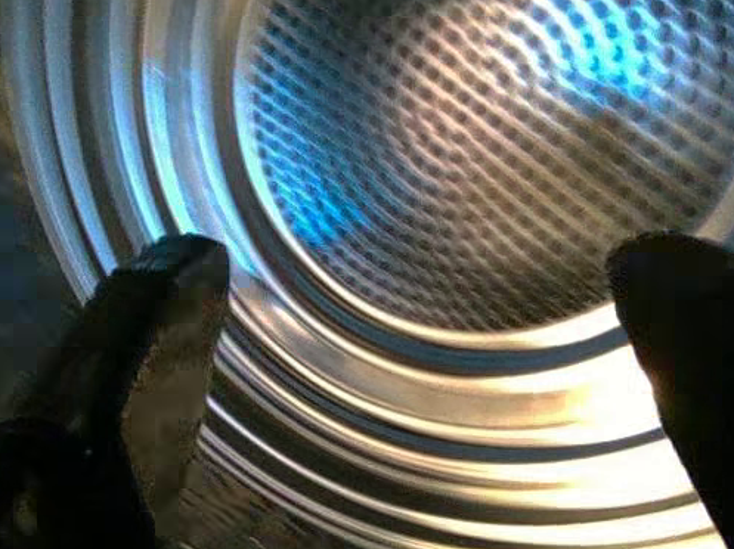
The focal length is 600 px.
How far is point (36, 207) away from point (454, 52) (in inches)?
12.02

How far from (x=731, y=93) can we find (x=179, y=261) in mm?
341

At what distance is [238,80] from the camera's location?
0.430 m

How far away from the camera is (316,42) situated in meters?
0.404

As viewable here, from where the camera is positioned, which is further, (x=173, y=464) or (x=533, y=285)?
(x=533, y=285)

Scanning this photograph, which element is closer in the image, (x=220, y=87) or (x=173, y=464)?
(x=173, y=464)

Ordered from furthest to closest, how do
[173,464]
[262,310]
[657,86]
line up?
[262,310]
[657,86]
[173,464]

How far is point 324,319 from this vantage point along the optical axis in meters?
0.446

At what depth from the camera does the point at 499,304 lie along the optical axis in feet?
1.334

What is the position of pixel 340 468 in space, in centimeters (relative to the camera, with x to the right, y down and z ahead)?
(-2.0, 14.1, 43.5)

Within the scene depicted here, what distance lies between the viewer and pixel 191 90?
429mm

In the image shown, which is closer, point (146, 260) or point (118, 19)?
point (146, 260)

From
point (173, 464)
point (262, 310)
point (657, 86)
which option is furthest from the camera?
point (262, 310)

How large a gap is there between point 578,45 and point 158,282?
33.1 cm

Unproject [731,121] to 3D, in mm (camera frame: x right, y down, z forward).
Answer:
(197, -83, 329)

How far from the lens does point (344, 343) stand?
0.444 metres

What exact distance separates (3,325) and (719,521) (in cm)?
43.0

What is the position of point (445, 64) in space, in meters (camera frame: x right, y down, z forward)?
(0.049, -0.133, 0.379)

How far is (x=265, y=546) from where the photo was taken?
0.432 meters

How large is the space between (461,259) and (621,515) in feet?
0.603

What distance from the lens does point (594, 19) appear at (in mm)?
333

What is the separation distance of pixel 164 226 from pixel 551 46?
0.292 meters

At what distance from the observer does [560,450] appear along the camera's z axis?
39.1cm
